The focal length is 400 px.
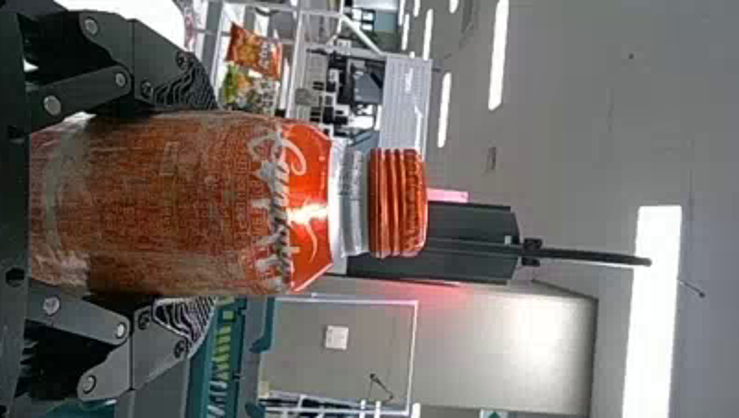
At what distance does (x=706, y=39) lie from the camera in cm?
187.9

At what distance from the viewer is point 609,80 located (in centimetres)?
257.2

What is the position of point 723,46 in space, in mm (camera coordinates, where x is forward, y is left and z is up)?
(1791, -1584, 727)

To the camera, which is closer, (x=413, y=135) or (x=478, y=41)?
(x=413, y=135)

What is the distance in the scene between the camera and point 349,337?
7.671 ft

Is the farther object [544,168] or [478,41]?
[478,41]

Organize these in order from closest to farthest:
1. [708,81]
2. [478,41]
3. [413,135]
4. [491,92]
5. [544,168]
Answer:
1. [413,135]
2. [708,81]
3. [544,168]
4. [491,92]
5. [478,41]

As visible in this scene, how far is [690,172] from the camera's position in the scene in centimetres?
189.1

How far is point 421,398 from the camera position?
2.353m

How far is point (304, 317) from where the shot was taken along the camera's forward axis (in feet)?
7.647

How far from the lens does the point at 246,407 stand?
57.3cm

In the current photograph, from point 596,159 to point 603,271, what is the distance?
29.11 inches

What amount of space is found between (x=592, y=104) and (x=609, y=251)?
1.030m

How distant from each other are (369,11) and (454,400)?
825.6cm

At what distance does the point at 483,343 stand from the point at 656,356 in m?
0.841

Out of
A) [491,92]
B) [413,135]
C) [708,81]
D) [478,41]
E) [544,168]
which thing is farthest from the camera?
[478,41]

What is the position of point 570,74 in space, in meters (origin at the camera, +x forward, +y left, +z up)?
(3.050, -1.537, 1.032)

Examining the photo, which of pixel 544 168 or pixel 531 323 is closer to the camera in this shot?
pixel 531 323

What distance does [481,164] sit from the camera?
4.751 m

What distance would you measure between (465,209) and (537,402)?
1436 millimetres

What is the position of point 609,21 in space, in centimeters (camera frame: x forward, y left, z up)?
(263.7, -159.1, 125.0)

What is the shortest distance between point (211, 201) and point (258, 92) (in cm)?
156.4

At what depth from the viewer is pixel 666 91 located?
2.091 m
